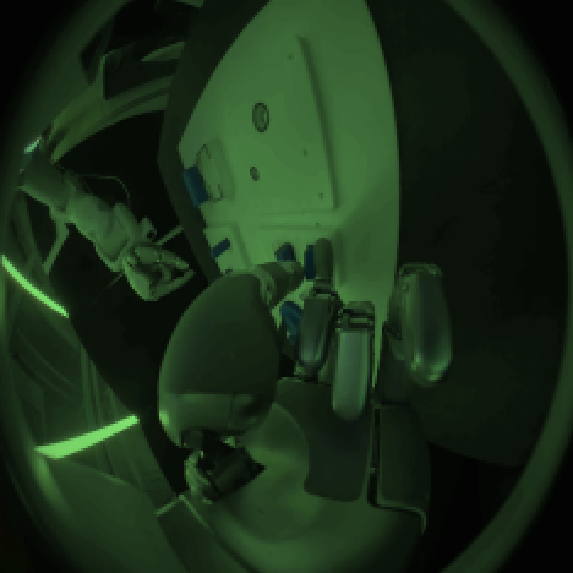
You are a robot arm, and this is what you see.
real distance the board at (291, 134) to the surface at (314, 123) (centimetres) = 2.3
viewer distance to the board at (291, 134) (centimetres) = 10.8
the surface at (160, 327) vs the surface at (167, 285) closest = surface at (167, 285)
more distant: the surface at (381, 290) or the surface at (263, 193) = surface at (263, 193)
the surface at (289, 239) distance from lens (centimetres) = 17.5
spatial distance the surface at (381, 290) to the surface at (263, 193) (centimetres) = 14.5
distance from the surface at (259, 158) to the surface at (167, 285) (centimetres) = 30.0
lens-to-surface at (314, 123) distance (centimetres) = 9.3
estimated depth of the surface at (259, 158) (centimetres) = 14.2
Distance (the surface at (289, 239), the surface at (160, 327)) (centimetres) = 133.0
